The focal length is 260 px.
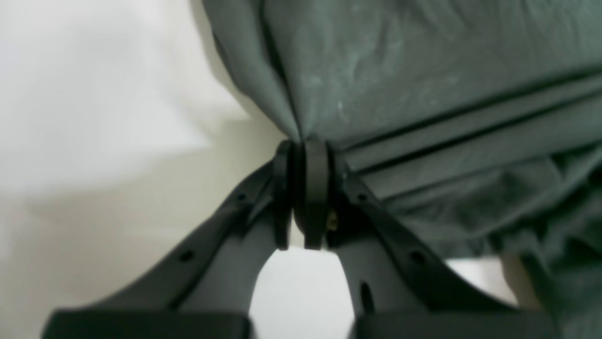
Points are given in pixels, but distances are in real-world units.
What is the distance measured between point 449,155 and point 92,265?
223 mm

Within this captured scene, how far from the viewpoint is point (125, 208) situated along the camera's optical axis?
15.5 centimetres

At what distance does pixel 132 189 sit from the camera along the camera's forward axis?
155 mm

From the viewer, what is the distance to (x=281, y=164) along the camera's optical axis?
92 millimetres

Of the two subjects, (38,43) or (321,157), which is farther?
(38,43)

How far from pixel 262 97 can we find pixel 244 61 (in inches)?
0.78

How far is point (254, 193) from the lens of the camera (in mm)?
87

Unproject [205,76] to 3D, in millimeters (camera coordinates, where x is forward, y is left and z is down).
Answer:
(151, 60, -57)

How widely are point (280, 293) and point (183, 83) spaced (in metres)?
0.138

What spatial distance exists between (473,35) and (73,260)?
0.276 m

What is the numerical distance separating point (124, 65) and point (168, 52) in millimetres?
28

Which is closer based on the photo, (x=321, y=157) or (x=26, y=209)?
(x=321, y=157)

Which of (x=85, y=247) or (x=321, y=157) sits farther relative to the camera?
(x=85, y=247)

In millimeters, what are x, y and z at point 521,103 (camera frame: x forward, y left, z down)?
(141, -121, -38)

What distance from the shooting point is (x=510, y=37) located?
0.143 metres

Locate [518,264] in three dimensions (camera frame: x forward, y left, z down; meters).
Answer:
(0.150, -0.126, 0.055)

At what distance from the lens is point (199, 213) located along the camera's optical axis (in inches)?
6.04

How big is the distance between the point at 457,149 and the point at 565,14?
0.331ft

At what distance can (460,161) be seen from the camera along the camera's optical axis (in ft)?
0.454

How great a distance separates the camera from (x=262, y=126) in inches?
5.95

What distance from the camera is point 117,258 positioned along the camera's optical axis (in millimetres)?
156
